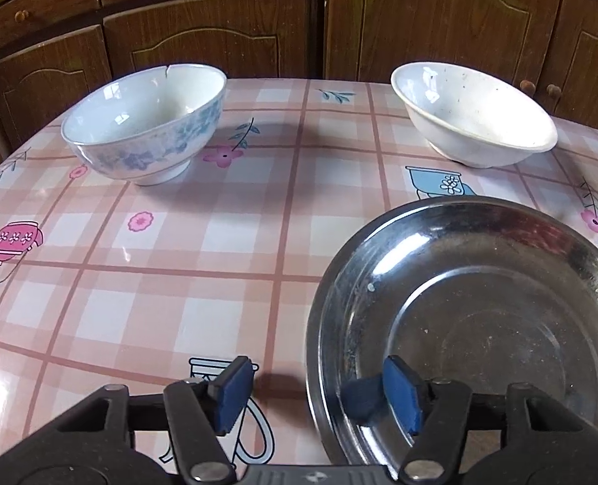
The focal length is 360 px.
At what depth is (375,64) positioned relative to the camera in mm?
535

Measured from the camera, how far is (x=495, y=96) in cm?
30.3

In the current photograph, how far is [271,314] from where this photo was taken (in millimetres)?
191

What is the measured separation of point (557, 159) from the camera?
0.308 m

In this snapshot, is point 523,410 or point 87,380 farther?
point 87,380

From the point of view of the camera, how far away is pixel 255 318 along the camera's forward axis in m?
0.190

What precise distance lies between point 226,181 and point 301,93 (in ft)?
0.539

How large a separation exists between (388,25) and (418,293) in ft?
1.565

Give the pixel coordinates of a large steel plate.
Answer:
(490, 314)

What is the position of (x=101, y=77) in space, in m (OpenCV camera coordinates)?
(-0.375, -0.323, 0.566)

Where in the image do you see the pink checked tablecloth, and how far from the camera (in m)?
[174,260], 0.218 m

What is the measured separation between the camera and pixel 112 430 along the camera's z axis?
0.067m

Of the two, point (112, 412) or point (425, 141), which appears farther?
point (425, 141)

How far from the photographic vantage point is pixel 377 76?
0.550 m

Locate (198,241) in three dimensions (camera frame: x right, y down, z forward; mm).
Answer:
(-65, -1, 227)

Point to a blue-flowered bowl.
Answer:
(145, 128)

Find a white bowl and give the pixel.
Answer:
(472, 114)

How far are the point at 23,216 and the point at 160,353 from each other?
204mm

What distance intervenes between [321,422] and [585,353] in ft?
0.545

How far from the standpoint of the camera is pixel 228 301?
0.647 ft

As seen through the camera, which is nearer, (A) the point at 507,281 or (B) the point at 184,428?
(B) the point at 184,428
